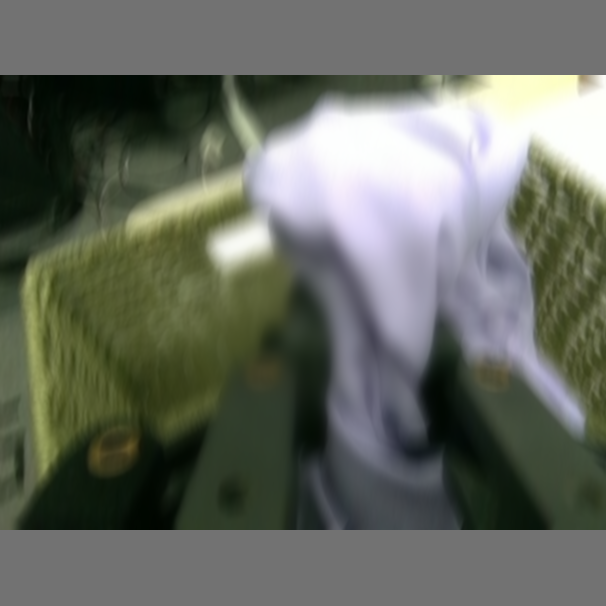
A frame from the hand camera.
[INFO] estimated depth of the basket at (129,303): 238 mm.
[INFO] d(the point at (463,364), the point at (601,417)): 217 mm.
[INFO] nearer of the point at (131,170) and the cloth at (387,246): The cloth at (387,246).
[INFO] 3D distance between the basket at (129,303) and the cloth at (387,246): 196 mm.
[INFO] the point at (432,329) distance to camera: 80 mm.
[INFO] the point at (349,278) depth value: 85 mm.
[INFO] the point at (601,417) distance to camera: 229 mm.
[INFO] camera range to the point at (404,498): 84 mm.
